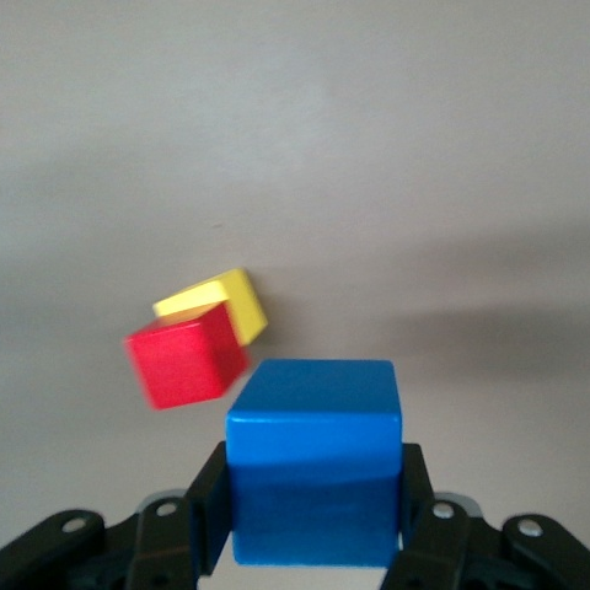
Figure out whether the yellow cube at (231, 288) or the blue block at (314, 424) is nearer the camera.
blue block

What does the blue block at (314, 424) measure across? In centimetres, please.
5.0

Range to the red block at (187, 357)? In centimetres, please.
27.5

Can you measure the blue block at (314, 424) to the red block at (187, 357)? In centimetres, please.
16.6

